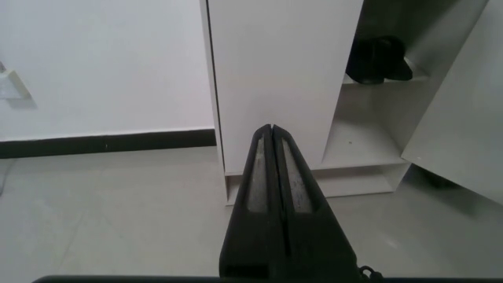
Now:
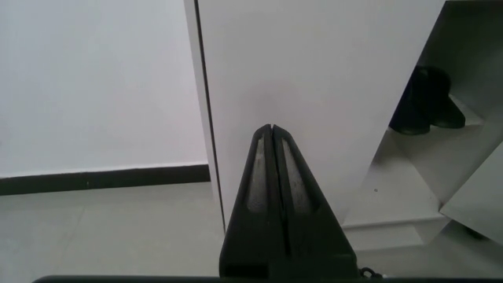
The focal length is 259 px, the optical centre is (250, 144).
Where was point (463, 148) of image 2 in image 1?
[415, 101]
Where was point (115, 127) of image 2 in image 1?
[133, 94]
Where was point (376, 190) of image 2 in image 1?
[350, 142]
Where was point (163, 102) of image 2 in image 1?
[173, 71]
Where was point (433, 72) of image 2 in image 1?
[392, 40]
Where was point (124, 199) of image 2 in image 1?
[139, 159]
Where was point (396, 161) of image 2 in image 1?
[368, 122]
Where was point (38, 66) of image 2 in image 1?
[74, 39]
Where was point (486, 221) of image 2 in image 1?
[433, 158]
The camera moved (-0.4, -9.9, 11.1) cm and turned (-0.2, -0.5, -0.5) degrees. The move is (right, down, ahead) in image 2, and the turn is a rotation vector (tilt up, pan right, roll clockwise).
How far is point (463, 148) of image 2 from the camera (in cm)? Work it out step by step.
Match in image 1: (415, 101)
Lens distortion: small
Corrected for the turn = (415, 101) rotated by (0.2, 0.5, 0.5) degrees = (419, 101)
Parallax in y = 101 - 148 = -47 px
Pixels from centre = 101 - 144 = -43 px
Depth = (focal length * move down - pixels from centre * move ahead) / parallax = (259 * (-9.9) - (-43) * 11.1) / (-47) = (-2564.1 - (-477.3)) / (-47) = -2086.8 / (-47) = 44.4 cm
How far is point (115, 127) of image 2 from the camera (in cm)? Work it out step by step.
Match in image 1: (133, 94)
Lens distortion: small
Corrected for the turn = (133, 94) rotated by (0.2, 0.5, 0.5) degrees = (136, 92)
Parallax in y = 92 - 127 = -35 px
Pixels from centre = 92 - 144 = -52 px
Depth = (focal length * move down - pixels from centre * move ahead) / parallax = (259 * (-9.9) - (-52) * 11.1) / (-35) = (-2564.1 - (-577.2)) / (-35) = -1986.9 / (-35) = 56.8 cm
